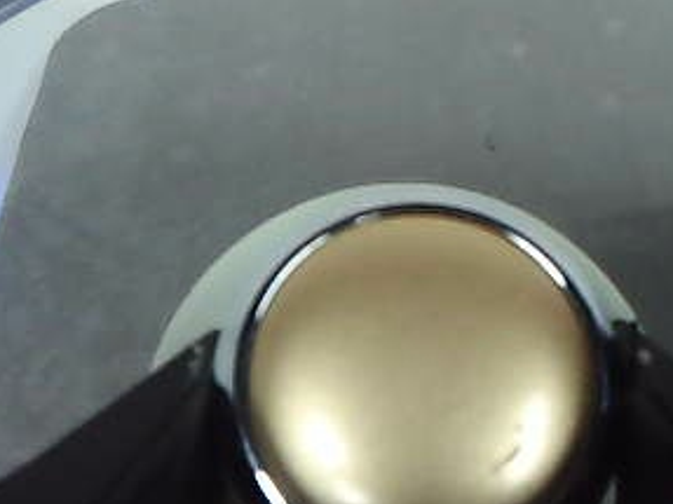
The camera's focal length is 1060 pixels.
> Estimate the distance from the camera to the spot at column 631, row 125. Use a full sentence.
The spot at column 631, row 125 sits 62 centimetres from the camera.
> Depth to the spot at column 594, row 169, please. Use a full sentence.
The distance between the lens and the spot at column 594, row 169 is 61 centimetres.
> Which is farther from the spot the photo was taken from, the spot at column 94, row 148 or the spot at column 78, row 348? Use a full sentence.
Measured from the camera, the farther of the spot at column 94, row 148 and the spot at column 78, row 348 is the spot at column 94, row 148.
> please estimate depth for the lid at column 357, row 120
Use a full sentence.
In camera coordinates, the lid at column 357, row 120 has a depth of 70 centimetres.
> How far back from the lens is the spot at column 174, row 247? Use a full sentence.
Measured from the camera, the spot at column 174, row 247 is 69 centimetres away.
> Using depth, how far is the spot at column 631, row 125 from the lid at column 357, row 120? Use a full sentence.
The distance of the spot at column 631, row 125 from the lid at column 357, row 120 is about 18 centimetres.
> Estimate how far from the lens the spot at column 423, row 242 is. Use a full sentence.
In this image, the depth of the spot at column 423, row 242 is roughly 11 centimetres.
